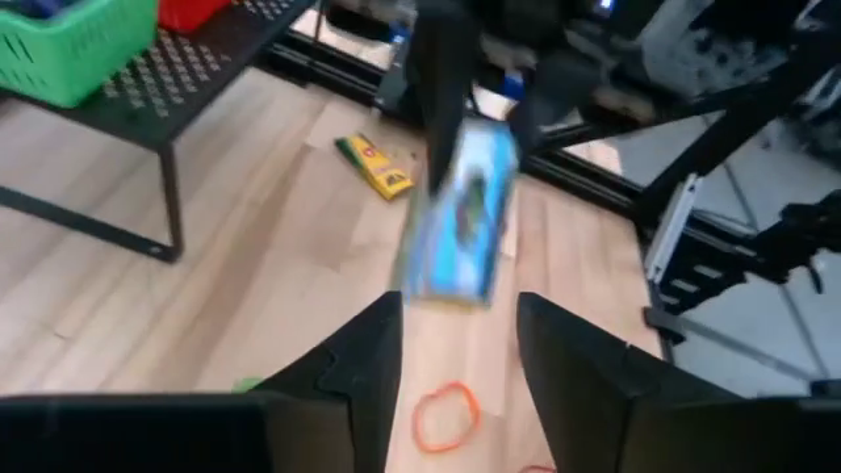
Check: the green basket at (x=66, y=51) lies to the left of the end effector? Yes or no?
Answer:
Yes.
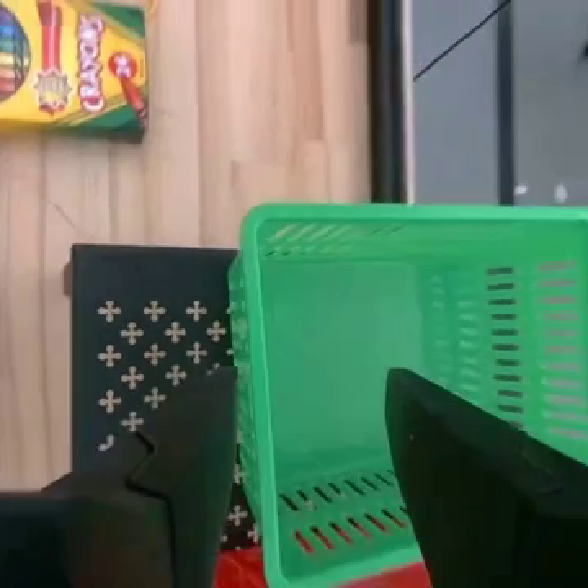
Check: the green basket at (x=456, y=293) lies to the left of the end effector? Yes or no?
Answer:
No.
